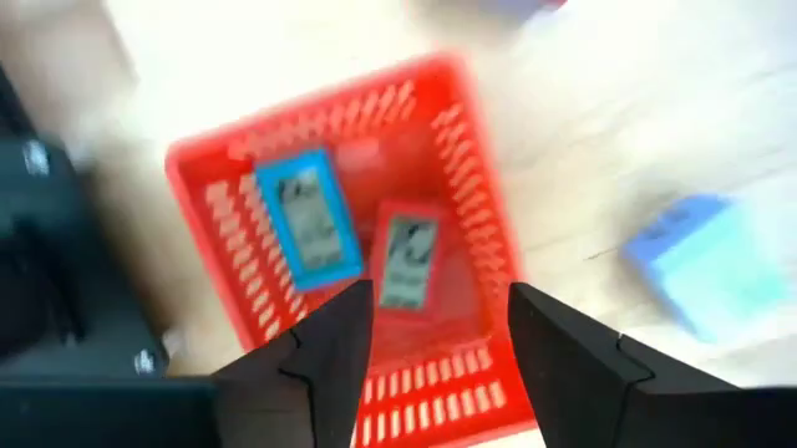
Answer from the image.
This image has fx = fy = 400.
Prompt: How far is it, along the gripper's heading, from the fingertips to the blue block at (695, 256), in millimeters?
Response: 71 mm.

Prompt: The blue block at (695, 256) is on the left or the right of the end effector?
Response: Right.

